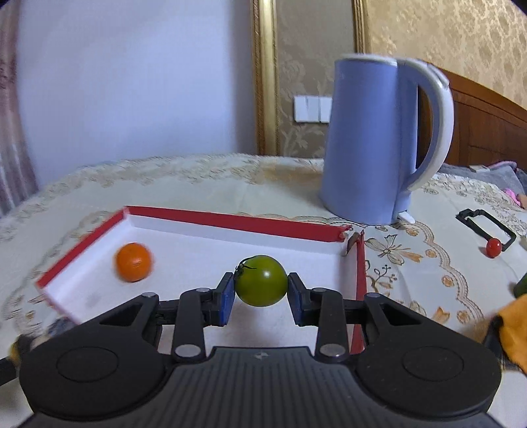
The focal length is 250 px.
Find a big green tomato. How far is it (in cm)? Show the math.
Location: (260, 278)
Opposite edges: (260, 255), (260, 306)
Apparent span = 306 − 255 = 51 px
Physical span ≈ 2.9 cm
Depth = focal length × physical span / apparent span = 250 × 2.9 / 51 = 14.2 cm
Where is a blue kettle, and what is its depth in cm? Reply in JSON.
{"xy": [370, 177], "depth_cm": 29.7}
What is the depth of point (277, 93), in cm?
74.9
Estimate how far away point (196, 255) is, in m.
0.277
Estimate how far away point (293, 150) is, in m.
0.852
